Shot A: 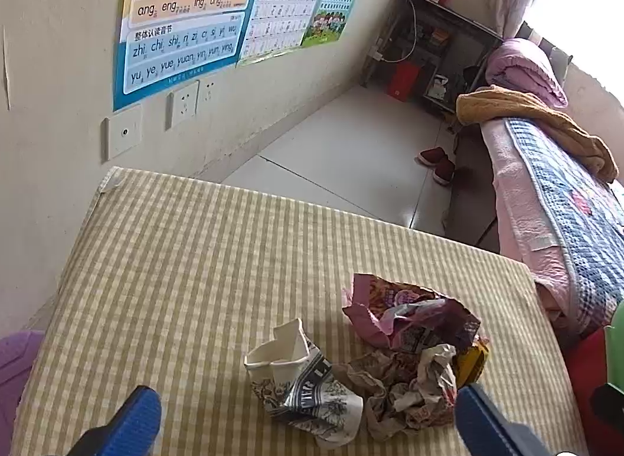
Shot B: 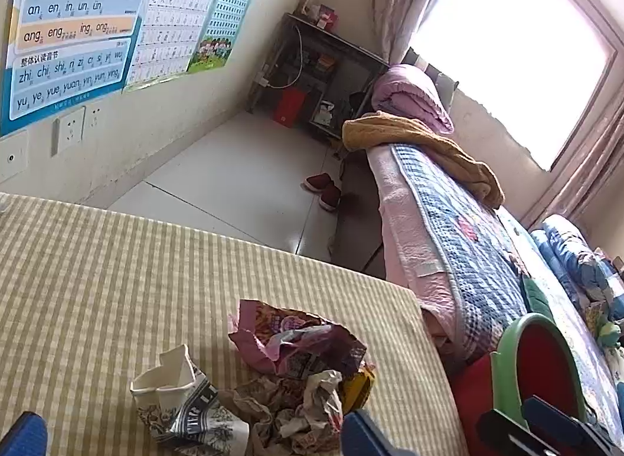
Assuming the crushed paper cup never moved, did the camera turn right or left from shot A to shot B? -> Right.
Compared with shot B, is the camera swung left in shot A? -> Yes.
